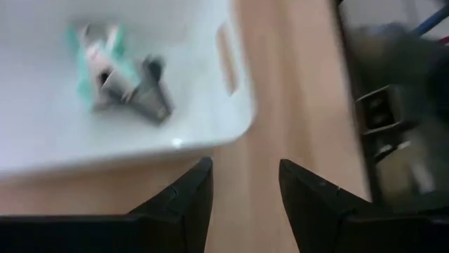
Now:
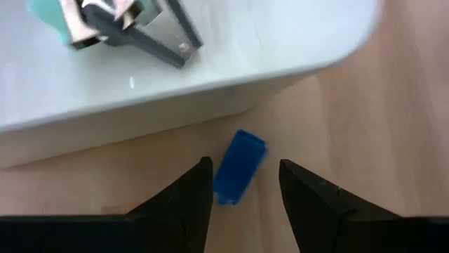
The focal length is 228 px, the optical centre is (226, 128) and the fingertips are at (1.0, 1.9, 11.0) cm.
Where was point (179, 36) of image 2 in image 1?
[159, 106]
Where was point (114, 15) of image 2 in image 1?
[121, 95]
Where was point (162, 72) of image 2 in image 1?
[146, 128]
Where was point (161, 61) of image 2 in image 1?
[146, 120]
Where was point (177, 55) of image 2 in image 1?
[156, 118]
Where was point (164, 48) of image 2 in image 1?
[149, 113]
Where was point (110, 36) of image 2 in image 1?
[117, 104]
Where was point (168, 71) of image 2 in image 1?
[150, 127]
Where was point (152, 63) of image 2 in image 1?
[140, 121]
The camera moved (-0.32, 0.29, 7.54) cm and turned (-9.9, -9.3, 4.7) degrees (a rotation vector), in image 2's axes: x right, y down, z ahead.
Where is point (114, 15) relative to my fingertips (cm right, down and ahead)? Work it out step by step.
In image 1: (121, 95)
Lens distortion: small
Corrected for the turn = (121, 95) rotated by (9.9, 9.3, -4.7) degrees = (156, 64)
Disparity in y = 64 - 15 = 49 px
Pixels from centre = 64 - 128 = -64 px
Depth = (focal length * move down - pixels from centre * move ahead) / disparity = (228 * 0.29 - (-64) * 7.54) / 49 = (66.12 - (-482.56)) / 49 = 548.68 / 49 = 11.2 cm
Right of the camera: about -5.6 cm
Down from the camera: about -5.7 cm
Offset = (right, down, depth) - fingertips = (-5.6, -5.7, 11.2) - (1.0, 1.9, 11.0) = (-6.6, -7.6, 0.2) cm
Between the fingers? no
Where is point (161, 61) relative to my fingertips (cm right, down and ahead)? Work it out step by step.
In image 1: (146, 120)
Lens distortion: small
Corrected for the turn = (146, 120) rotated by (9.9, 9.3, -4.7) degrees = (183, 86)
Disparity in y = 86 - 61 = 25 px
Pixels from centre = 86 - 128 = -42 px
Depth = (focal length * move down - pixels from centre * move ahead) / disparity = (228 * 0.29 - (-42) * 7.54) / 25 = (66.12 - (-316.68)) / 25 = 382.8 / 25 = 15.3 cm
Right of the camera = (x - centre x) * depth / focal length = (161 - 226) * 15.3 / 228 = -4.4 cm
Down from the camera = (y - centre y) * depth / focal length = (61 - 128) * 15.3 / 228 = -4.5 cm
Offset = (right, down, depth) - fingertips = (-4.4, -4.5, 15.3) - (1.0, 1.9, 11.0) = (-5.4, -6.4, 4.3) cm
Between the fingers? no
